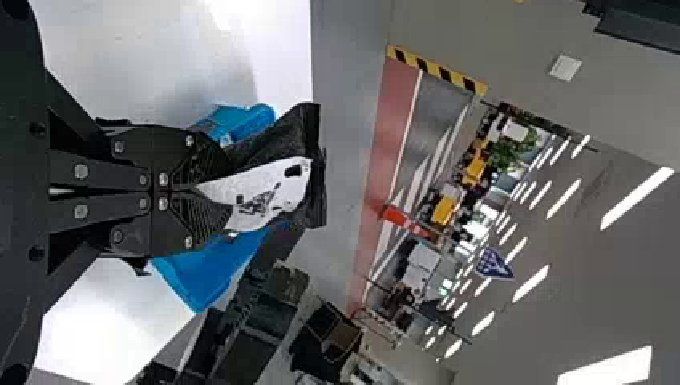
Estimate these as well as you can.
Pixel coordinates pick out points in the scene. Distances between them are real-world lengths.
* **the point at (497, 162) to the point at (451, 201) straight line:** 2.799 m.
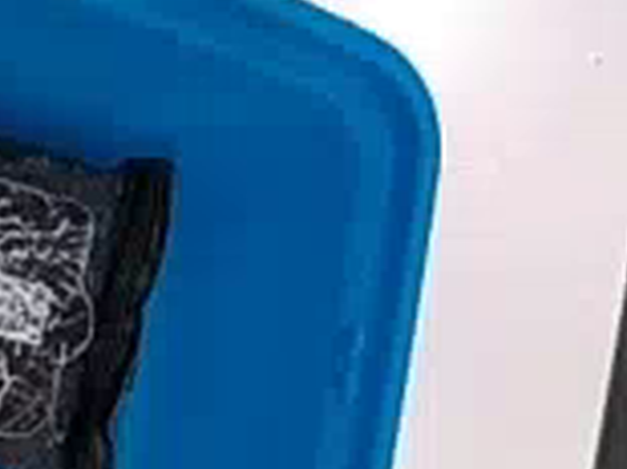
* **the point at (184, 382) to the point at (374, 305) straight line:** 0.057 m.
